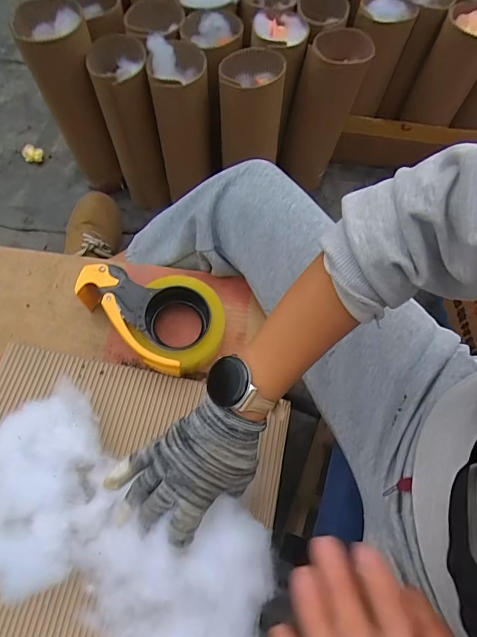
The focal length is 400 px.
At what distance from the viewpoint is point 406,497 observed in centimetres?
34.1

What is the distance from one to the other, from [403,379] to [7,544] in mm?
391

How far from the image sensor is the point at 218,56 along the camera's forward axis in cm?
61.3

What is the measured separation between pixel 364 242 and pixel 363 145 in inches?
27.42

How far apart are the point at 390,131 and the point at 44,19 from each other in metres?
0.642

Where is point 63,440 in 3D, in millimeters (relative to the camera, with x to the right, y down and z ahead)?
(-168, 118, 384)

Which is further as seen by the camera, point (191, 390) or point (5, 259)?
point (5, 259)

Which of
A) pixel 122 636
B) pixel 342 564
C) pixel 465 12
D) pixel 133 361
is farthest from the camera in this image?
pixel 465 12

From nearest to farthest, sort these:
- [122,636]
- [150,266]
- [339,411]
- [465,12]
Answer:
1. [122,636]
2. [339,411]
3. [150,266]
4. [465,12]

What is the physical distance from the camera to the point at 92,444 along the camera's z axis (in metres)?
0.396

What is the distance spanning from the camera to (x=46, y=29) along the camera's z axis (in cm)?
56.0

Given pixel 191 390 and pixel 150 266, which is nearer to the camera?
pixel 191 390

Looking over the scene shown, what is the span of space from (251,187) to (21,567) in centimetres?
42.5

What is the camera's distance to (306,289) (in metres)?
0.309

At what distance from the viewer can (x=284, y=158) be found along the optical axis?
3.051 ft

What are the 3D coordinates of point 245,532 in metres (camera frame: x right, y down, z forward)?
(0.006, 0.180, 0.338)

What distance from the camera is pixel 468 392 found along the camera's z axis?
0.361m

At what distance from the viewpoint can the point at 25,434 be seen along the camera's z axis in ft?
1.208

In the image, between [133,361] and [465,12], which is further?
[465,12]

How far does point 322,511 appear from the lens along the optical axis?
2.011 ft

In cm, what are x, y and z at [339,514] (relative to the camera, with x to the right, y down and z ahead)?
(14.0, 27.2, 56.1)

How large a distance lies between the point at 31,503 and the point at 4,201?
0.661 meters

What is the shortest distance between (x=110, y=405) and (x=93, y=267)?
0.519ft
